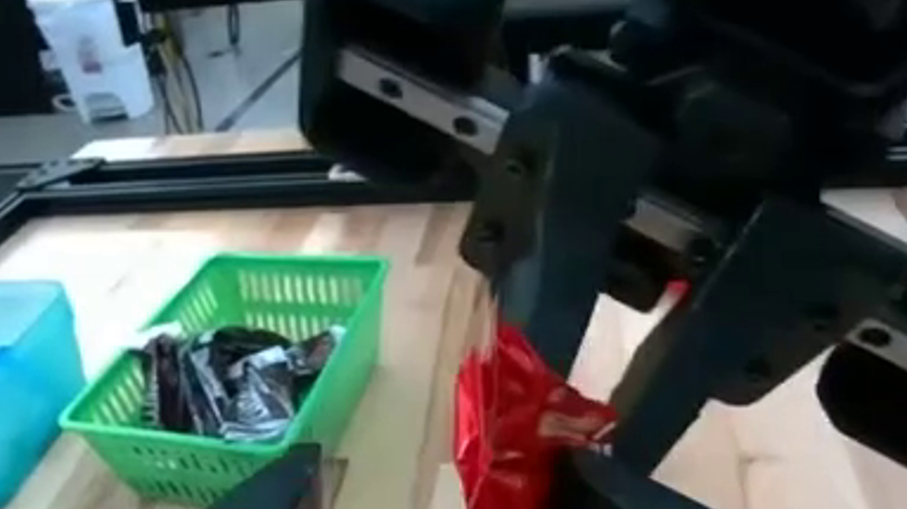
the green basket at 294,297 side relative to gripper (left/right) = left
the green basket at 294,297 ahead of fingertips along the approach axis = 32cm
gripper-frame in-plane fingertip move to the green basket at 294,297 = left: 5cm, down: 7cm
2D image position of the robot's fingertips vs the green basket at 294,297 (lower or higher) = lower
